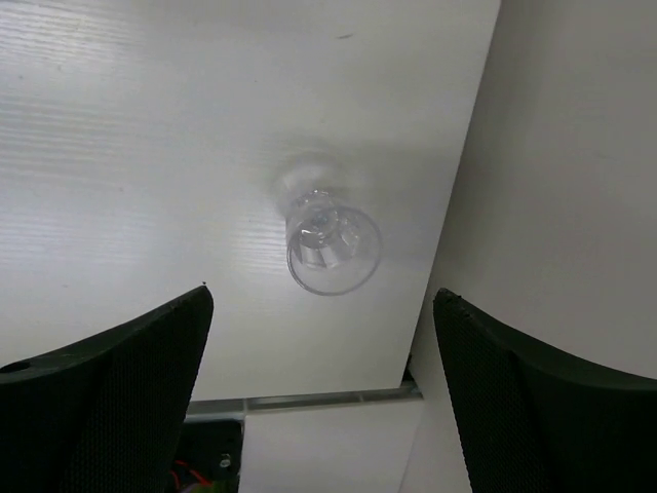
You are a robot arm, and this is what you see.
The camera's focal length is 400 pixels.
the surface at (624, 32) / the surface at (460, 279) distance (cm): 21.7
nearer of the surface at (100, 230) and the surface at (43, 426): surface at (43, 426)
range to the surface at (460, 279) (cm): 37.3
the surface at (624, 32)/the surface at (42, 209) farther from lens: surface at (42, 209)
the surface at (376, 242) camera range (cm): 34.6
